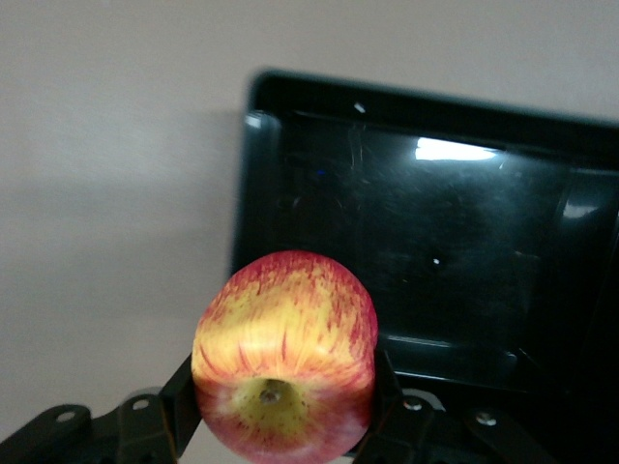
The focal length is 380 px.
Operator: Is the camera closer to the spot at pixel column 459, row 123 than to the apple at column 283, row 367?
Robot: No
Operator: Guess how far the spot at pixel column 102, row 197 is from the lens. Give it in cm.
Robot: Somewhere near 32.6 cm.
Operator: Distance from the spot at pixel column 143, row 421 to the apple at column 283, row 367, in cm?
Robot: About 4.1 cm.
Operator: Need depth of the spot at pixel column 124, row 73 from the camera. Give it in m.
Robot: Looks like 0.306 m.
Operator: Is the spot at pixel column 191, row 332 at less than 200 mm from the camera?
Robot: No
